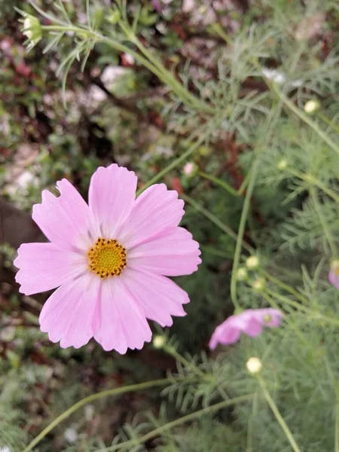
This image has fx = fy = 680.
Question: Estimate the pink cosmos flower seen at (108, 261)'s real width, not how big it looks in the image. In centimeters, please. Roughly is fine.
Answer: The pink cosmos flower seen at (108, 261): about 7 centimeters.

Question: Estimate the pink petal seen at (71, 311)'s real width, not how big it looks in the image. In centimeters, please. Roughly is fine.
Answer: The pink petal seen at (71, 311): about 2 centimeters.

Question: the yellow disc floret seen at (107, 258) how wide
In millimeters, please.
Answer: 15 millimeters

